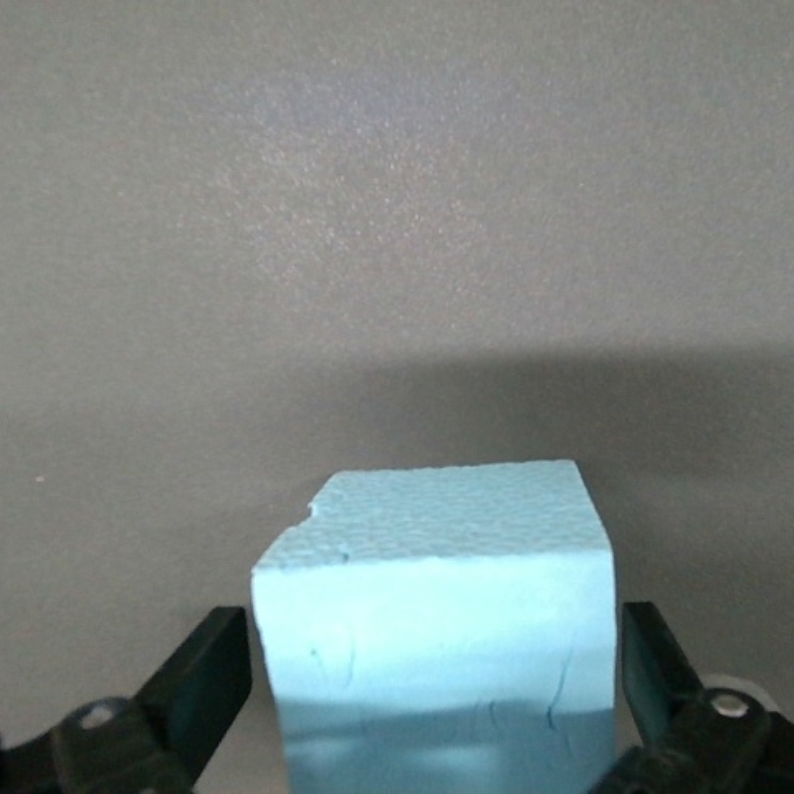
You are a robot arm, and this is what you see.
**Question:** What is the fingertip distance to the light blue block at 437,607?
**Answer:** Roughly 0.066 m

